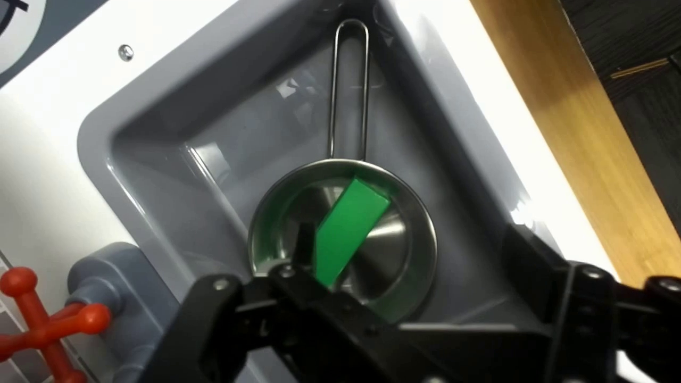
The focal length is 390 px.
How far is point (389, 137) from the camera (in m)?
0.24
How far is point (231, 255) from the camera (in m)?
0.26
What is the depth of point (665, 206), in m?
1.01
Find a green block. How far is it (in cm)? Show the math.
Pixel: (360, 206)
Endpoints: (324, 218), (360, 244)
Apparent size = √((360 − 324)² + (244 − 218)²) = 44 px
Actual size ≈ 2.7 cm
Depth = focal length × actual size / apparent size = 390 × 2.7 / 44 = 23.9 cm
